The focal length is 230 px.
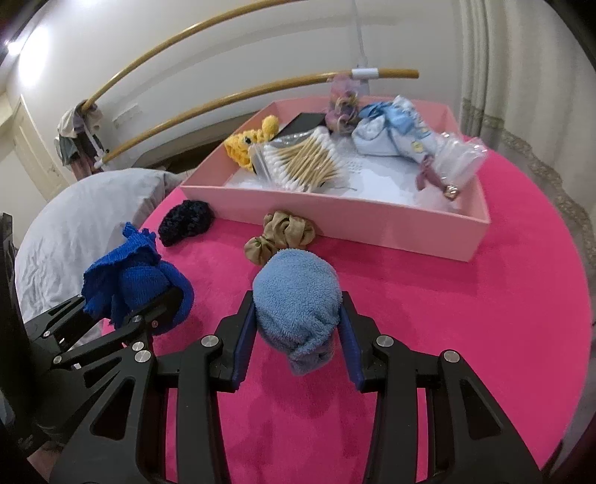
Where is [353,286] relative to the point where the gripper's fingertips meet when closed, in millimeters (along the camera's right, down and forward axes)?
(40, -4, 32)

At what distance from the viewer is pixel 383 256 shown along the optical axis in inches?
6.70

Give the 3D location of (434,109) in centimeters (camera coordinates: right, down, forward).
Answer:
(19.7, -18.8, 24.4)

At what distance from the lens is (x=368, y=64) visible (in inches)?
39.69

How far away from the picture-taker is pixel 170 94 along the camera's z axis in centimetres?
115.7

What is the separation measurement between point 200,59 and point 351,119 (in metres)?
1.385

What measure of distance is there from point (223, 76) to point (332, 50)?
67.1 centimetres

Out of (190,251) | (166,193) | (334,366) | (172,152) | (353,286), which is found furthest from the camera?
(172,152)

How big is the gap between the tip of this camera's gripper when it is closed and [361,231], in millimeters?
78

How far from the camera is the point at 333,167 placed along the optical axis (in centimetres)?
21.7

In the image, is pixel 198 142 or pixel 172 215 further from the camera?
pixel 198 142

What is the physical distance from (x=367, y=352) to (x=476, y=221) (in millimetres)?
115

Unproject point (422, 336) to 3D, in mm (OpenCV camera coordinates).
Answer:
(83, 62, 125)

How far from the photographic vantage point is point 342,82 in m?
0.229

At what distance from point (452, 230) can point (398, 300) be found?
62 millimetres

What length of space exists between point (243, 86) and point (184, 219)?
4.415 feet

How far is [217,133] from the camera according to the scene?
4.049 ft

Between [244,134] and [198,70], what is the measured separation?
133.2 cm

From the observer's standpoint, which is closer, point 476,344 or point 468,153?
point 476,344

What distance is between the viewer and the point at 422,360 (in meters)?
0.066

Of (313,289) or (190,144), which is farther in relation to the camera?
(190,144)

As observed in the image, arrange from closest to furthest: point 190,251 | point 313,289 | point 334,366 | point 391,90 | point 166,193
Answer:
point 313,289
point 334,366
point 190,251
point 166,193
point 391,90

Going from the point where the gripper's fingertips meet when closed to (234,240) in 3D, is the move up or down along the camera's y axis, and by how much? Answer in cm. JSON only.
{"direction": "up", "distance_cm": 3.8}

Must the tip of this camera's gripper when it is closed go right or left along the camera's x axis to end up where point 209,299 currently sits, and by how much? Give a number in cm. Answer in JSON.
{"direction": "left", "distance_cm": 7.5}

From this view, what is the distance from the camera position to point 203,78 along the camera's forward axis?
1102 mm

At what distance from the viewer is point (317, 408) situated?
0.113 m

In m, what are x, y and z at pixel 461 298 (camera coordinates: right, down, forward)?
(0.119, 0.041, 0.132)
